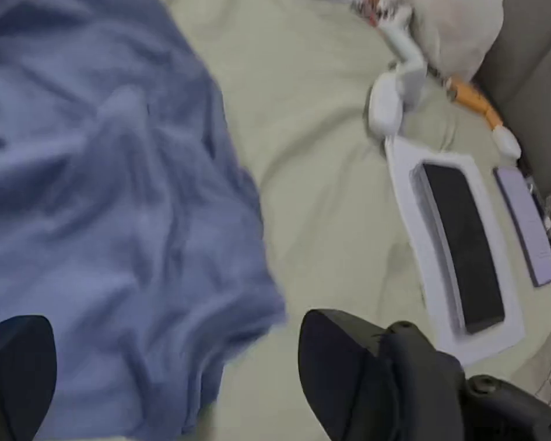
Which sits further from the lens, the spot at <369, 82> or the tablet @ <461, 246>? -> The spot at <369, 82>.
Could you estimate how far the spot at <399, 72> is from the camera? [millimeters] Roughly is fine. Spell it out. -> Three hundred twenty-nine millimetres.
What is the Euclidean distance between the tablet @ <461, 246> and the spot at <359, 113>? [millimeters] Roughly is fine. Spell it out. -> One hundred sixty-one millimetres.
What depth does the camera see the spot at <192, 407> at? [millimeters] Roughly is fine. Spell it out. -> One hundred fifty-one millimetres.
Hey, which is nearer the camera, the spot at <442, 184> or the spot at <413, 130>? -> The spot at <442, 184>.
is the spot at <359, 113> closer than 530 millimetres to the camera
Yes or no? -> Yes.
